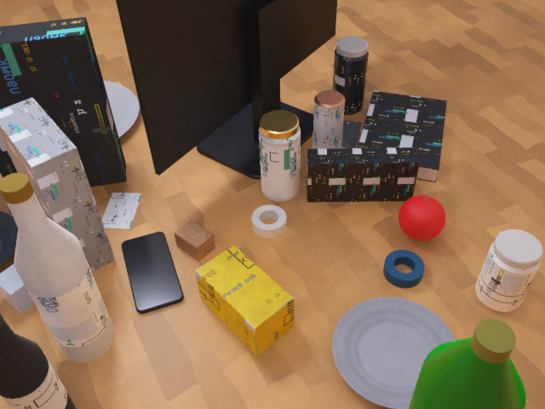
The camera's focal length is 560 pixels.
Between the monitor near [218, 72] and the jar near [351, 72], the lens is nearest to the monitor.
The plate near [387, 348] sits 770mm from the camera.
In this photo, of the surface at [103, 20] and the bottle near [57, 276], the one closer to the camera is the bottle near [57, 276].
Relative to the camera, the surface at [457, 267] sits at a depth of 871mm.
Measured from the camera, the surface at [328, 174] is 931mm away.
The extra depth of the surface at [423, 201] over the surface at [37, 356] is 264mm.
Along the camera's viewing axis, the surface at [276, 216] is 943mm out.
